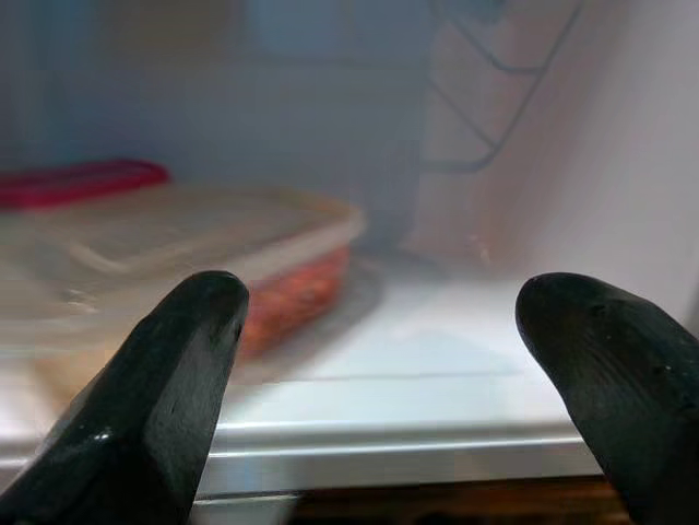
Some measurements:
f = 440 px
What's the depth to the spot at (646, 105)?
0.18 metres
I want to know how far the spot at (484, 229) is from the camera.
0.34 metres
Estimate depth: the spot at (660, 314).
0.07 metres
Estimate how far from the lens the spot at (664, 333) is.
0.07 metres
